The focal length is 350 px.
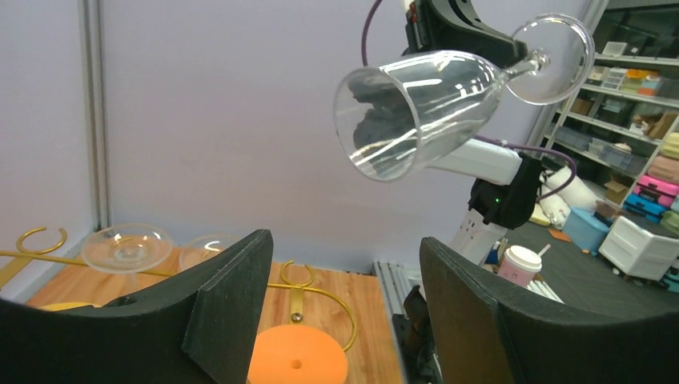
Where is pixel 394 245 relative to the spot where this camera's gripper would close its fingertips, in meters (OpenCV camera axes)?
(0.140, 0.124, 0.840)

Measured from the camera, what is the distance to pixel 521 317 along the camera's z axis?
0.206ft

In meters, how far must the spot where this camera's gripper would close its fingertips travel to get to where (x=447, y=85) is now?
0.09

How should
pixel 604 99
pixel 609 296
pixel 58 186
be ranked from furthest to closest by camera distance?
pixel 604 99
pixel 609 296
pixel 58 186

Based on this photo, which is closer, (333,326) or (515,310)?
(515,310)

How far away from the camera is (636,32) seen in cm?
410.9

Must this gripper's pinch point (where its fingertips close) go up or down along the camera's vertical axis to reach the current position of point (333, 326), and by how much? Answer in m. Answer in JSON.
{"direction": "down", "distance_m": 0.264}

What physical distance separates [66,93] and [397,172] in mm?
798

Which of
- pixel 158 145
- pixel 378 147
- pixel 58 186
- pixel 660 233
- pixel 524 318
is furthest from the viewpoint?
pixel 660 233

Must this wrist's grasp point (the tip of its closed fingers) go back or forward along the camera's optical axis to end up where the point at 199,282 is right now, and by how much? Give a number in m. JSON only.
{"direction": "back", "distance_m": 0.061}

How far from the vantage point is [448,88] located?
0.16 metres

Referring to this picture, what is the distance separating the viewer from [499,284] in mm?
90

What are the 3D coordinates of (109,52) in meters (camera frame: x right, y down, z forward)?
(-0.501, -0.304, 0.723)

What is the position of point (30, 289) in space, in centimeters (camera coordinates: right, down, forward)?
(-59.9, 17.8, 64.8)

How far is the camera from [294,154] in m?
0.85

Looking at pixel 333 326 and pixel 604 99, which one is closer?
pixel 333 326

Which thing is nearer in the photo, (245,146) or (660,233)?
(245,146)

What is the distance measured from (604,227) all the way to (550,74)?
4.06 meters

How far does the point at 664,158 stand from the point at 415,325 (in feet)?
13.57

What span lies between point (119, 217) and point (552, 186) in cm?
452.2

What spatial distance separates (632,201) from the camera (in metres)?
3.61

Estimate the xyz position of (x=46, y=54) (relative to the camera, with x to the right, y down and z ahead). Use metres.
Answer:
(-0.532, -0.252, 0.607)

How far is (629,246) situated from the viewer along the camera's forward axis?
316.6 centimetres

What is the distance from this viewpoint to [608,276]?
319.2 cm

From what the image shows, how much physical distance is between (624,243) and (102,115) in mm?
4060

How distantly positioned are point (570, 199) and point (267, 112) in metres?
4.25

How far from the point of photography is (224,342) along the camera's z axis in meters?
0.09
